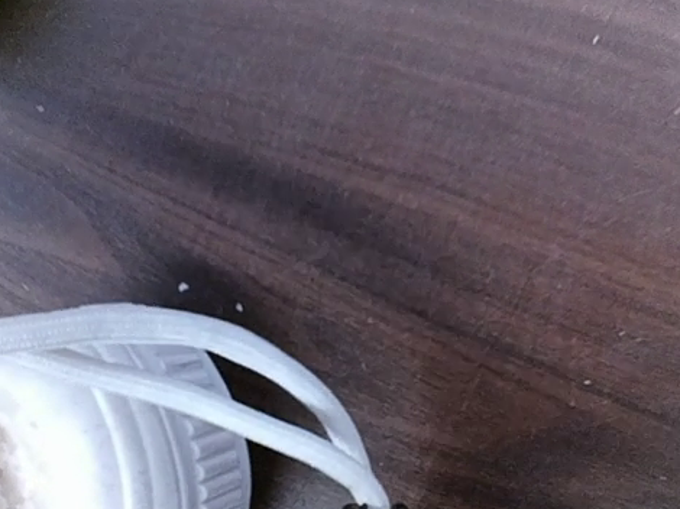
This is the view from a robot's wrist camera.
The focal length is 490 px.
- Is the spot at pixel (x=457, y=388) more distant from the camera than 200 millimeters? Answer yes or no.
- no
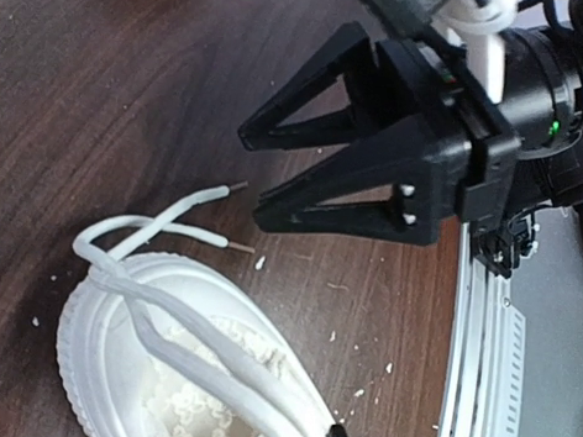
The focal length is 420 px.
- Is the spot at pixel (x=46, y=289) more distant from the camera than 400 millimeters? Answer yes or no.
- no
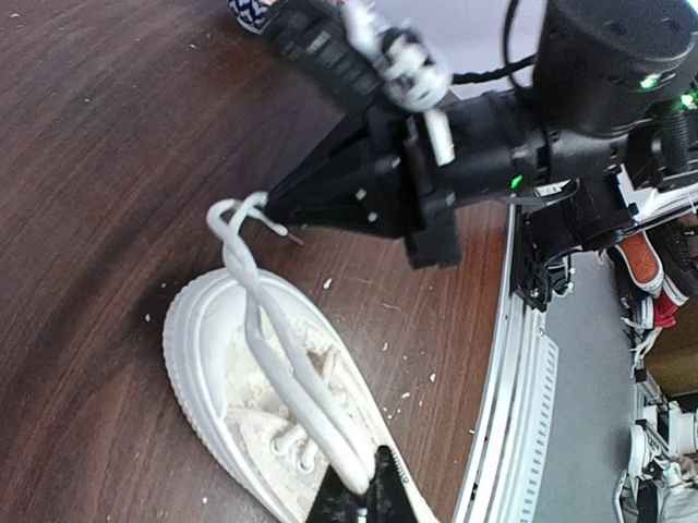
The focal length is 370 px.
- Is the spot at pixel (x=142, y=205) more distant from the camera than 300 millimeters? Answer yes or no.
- no
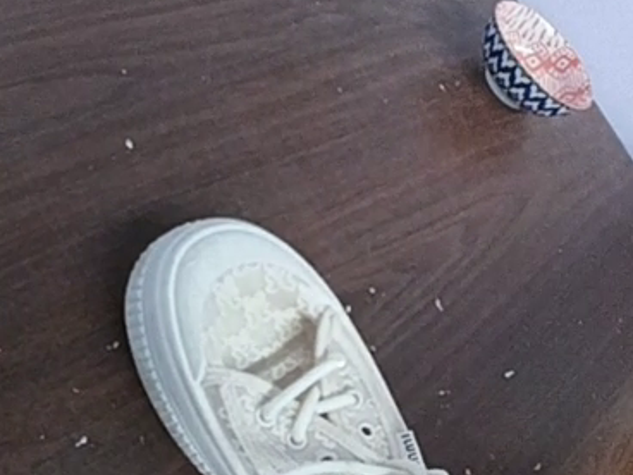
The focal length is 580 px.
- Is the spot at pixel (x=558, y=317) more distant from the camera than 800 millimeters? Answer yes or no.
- no
